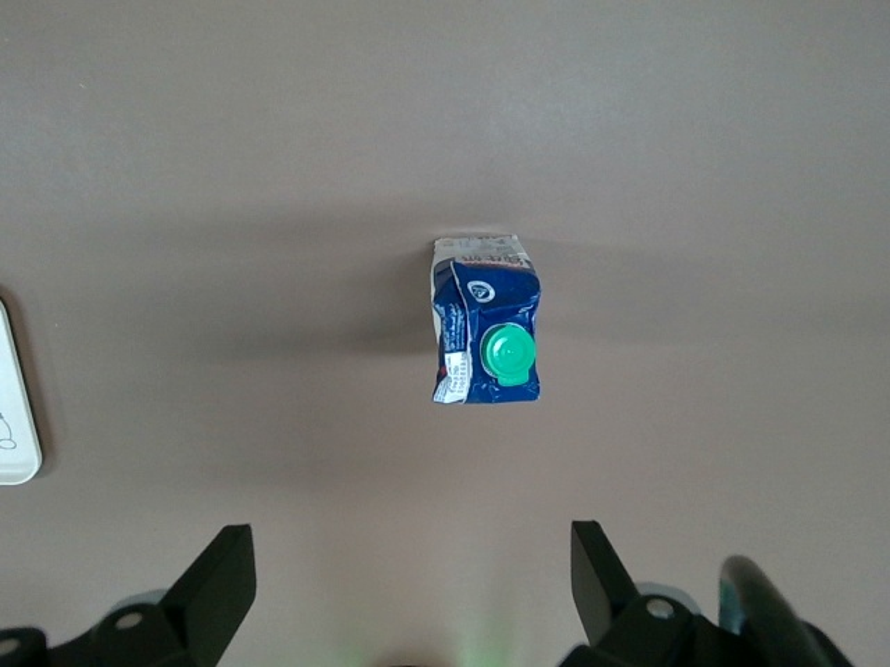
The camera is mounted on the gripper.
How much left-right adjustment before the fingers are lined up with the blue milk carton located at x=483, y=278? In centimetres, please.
The sideways correction needed to align the end effector with the blue milk carton is 3.4 centimetres right.
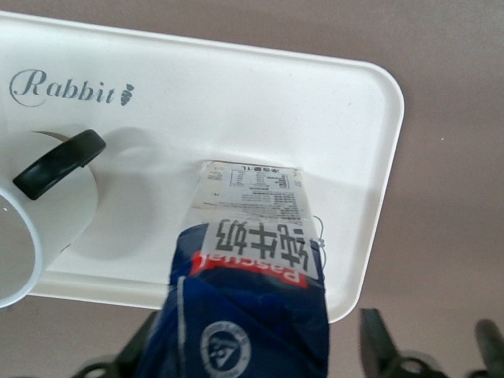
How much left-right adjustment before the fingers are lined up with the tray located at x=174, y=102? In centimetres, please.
The sideways correction needed to align the end effector with the tray is 7.0 centimetres left.
